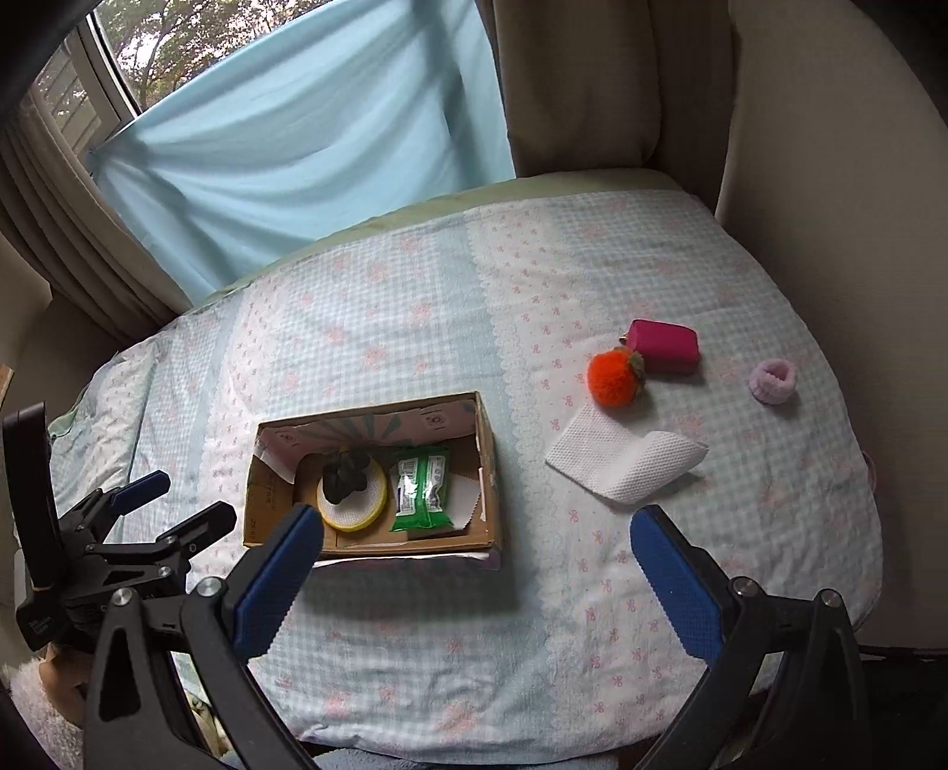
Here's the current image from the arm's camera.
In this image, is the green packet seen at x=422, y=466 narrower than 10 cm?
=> Yes
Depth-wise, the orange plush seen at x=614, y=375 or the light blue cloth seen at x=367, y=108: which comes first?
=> The orange plush is closer.
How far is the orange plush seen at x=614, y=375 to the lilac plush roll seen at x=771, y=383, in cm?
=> It comes to 23.8 cm.
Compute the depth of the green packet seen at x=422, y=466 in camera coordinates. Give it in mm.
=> Roughly 446 mm from the viewpoint.
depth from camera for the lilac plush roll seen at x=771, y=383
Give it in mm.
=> It's about 371 mm away.
